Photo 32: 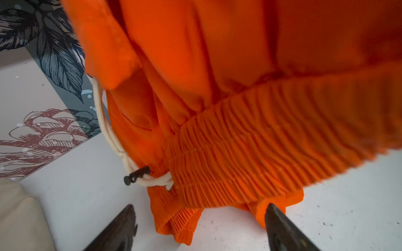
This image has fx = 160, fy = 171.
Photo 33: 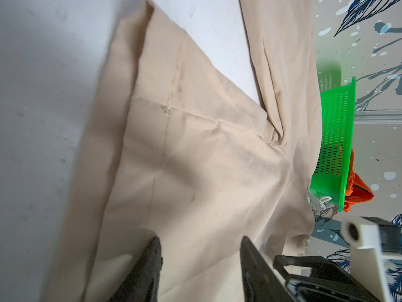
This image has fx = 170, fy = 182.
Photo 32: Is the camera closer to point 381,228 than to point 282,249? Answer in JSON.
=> {"result": false}
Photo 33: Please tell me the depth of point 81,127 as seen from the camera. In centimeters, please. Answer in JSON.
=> {"result_cm": 6.6}
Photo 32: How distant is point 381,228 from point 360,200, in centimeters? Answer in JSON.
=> {"result_cm": 3.9}
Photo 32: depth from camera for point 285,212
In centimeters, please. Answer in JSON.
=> {"result_cm": 27.5}
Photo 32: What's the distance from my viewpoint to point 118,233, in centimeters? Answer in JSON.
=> {"result_cm": 7.7}
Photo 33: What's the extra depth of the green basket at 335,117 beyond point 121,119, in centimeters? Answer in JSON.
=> {"result_cm": 42.4}
